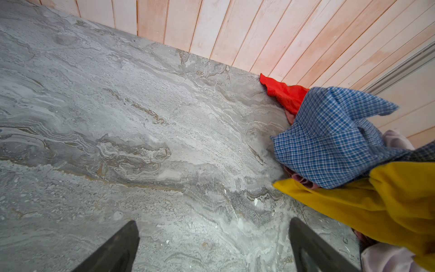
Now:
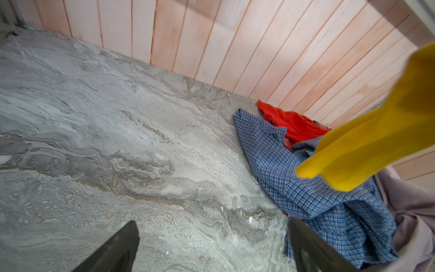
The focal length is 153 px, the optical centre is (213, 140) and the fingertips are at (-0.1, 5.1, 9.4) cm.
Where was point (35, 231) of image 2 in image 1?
[14, 228]
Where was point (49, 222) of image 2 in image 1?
[29, 217]
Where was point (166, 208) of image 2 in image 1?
[164, 194]
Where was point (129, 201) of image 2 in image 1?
[121, 189]
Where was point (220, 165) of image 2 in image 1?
[221, 146]
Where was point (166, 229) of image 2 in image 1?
[164, 217]
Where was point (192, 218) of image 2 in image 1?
[193, 204]
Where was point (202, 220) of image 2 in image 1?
[204, 205]
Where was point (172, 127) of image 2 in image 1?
[166, 106]
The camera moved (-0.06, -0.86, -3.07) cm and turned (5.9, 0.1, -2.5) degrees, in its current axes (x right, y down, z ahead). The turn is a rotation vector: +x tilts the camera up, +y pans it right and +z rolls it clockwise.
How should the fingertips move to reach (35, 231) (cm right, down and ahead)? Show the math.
In image 1: (14, 228)
Lens distortion: small
Corrected for the turn = (14, 228) rotated by (-5.9, -0.1, 2.5) degrees = (-4, 241)
Disparity in x = -4 − 35 = -39 px
Pixels from centre = -4 − 213 = -217 px
Depth = (focal length × move right − pixels from centre × move ahead) / disparity = (153 × (-0.06) − (-217) × (-3.07)) / (-39) = (-9.18 − 666.19) / (-39) = -675.37 / (-39) = 17.3 cm
Right of the camera ≈ -20.2 cm
Down from the camera ≈ 9.7 cm
Offset = (right, down, depth) − fingertips = (-20.2, 9.7, 17.3) − (-0.1, 5.1, 9.4) = (-20.1, 4.6, 7.9) cm
Between the fingers? no
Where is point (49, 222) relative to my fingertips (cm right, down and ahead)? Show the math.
In image 1: (29, 217)
Lens distortion: small
Corrected for the turn = (29, 217) rotated by (-5.9, -0.1, 2.5) degrees = (14, 229)
Disparity in x = 14 − 49 = -35 px
Pixels from centre = 14 − 213 = -199 px
Depth = (focal length × move right − pixels from centre × move ahead) / disparity = (153 × (-0.06) − (-199) × (-3.07)) / (-35) = (-9.18 − 610.93) / (-35) = -620.11 / (-35) = 17.7 cm
Right of the camera ≈ -19.1 cm
Down from the camera ≈ 9.0 cm
Offset = (right, down, depth) − fingertips = (-19.1, 9.0, 17.7) − (-0.1, 5.1, 9.4) = (-19.0, 3.9, 8.3) cm
Between the fingers? no
